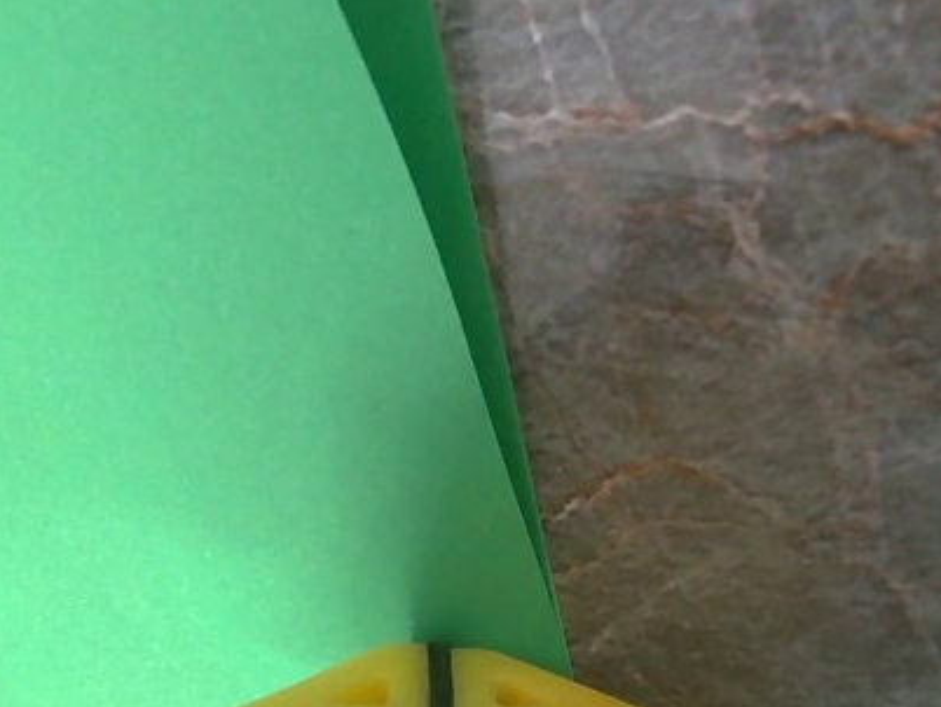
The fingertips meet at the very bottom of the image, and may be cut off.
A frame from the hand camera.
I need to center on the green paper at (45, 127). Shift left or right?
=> left
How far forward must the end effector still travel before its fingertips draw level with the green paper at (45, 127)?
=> 1.9 centimeters
